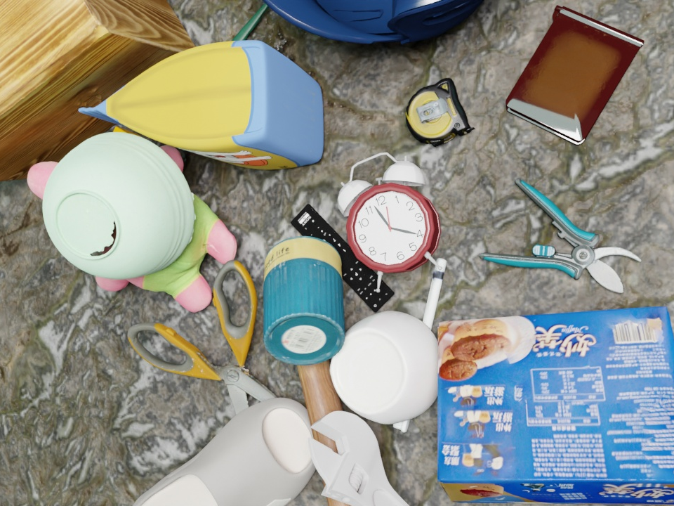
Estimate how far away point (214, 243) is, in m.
0.669
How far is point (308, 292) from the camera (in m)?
0.618
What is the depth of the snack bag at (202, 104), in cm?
67.7
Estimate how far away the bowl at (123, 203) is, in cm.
62.6
